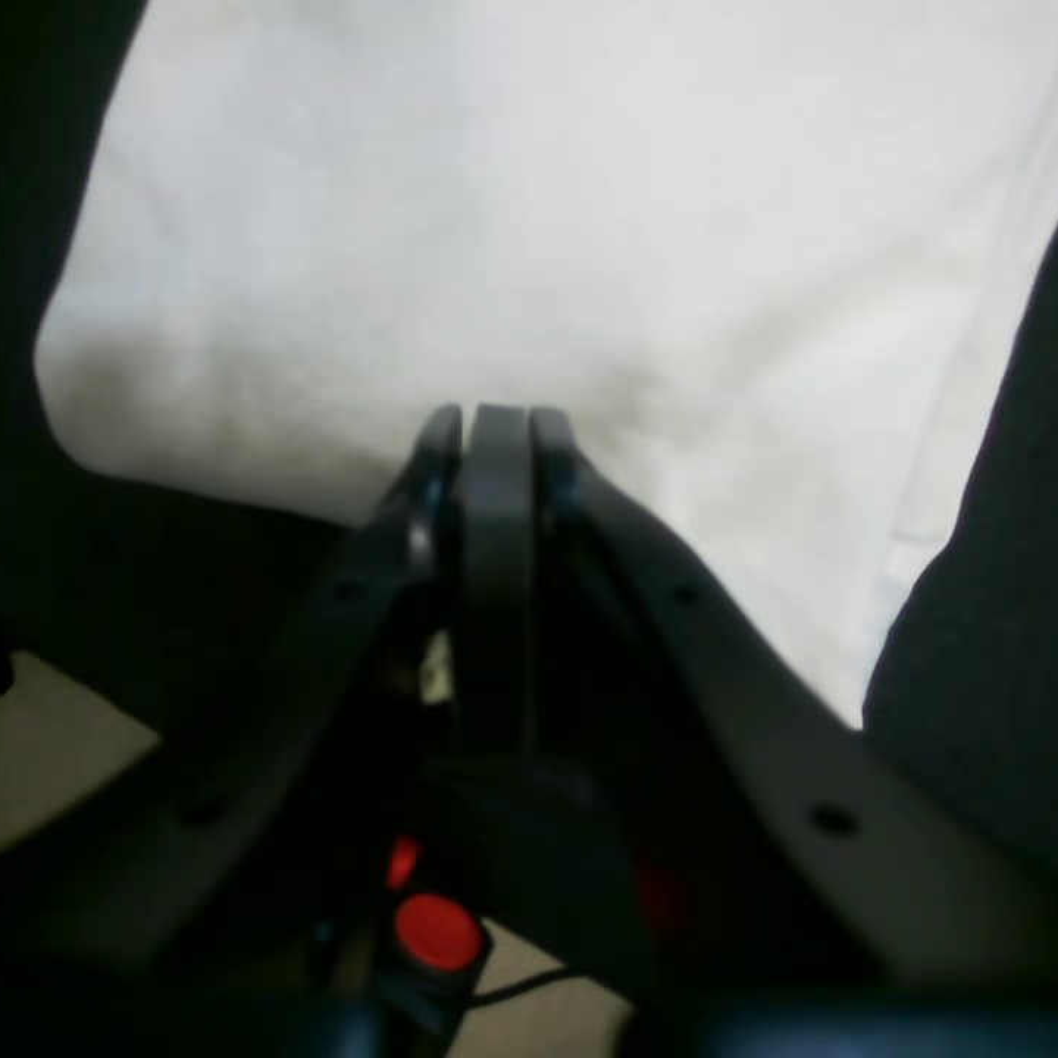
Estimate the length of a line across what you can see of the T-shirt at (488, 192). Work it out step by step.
Actual size ≈ 21.9 cm
Endpoints: (124, 70), (1005, 367)
Apparent size = √((1005 − 124)² + (367 − 70)²) = 930 px
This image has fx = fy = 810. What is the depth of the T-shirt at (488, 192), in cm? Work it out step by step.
Depth = focal length × actual size ÷ apparent size = 810 × 21.9 ÷ 930 = 19.1 cm
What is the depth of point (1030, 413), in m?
0.17
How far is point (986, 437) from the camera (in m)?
0.17
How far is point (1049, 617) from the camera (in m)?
0.17
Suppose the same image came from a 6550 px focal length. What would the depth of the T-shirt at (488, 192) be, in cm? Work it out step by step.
Depth = focal length × actual size ÷ apparent size = 6550 × 21.9 ÷ 930 = 154.2 cm
